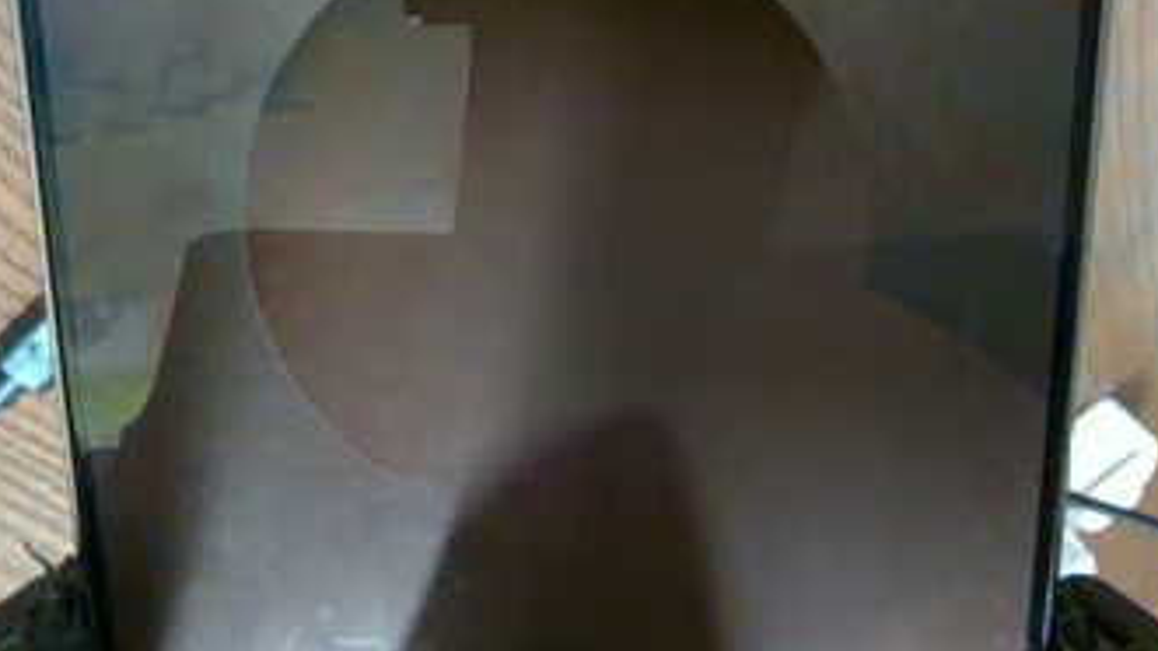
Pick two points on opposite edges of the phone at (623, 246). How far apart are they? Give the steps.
Actual size ≈ 7.8 cm
Edge pixels: (47, 246), (1079, 246)
Apparent size = 1079 - 47 = 1032 px
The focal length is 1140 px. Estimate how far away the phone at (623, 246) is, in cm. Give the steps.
Depth = focal length × actual size / apparent size = 1140 × 7.8 / 1032 = 8.6 cm
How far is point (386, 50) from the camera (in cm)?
8.2
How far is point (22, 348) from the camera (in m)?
0.202
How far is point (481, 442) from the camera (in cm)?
8.9
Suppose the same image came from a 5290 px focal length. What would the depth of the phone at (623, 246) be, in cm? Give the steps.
Depth = focal length × actual size / apparent size = 5290 × 7.8 / 1032 = 40.0 cm
